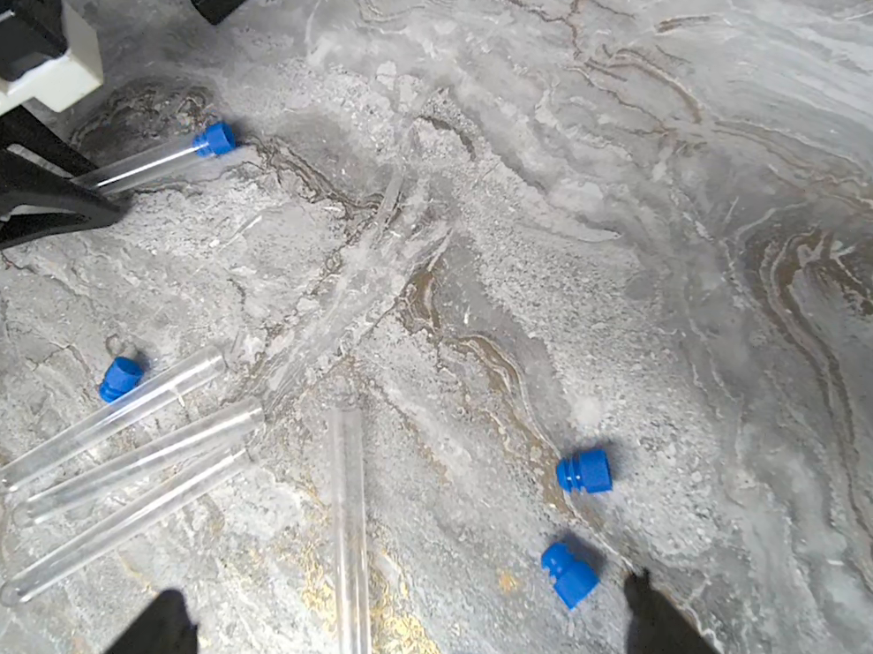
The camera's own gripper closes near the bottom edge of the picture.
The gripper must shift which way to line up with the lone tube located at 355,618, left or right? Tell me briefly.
Left, that's it.
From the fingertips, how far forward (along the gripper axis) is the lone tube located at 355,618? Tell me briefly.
Around 11 cm to go.
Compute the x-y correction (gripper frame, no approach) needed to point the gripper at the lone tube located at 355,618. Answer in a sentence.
Move the gripper 3 cm left and 15 cm down.
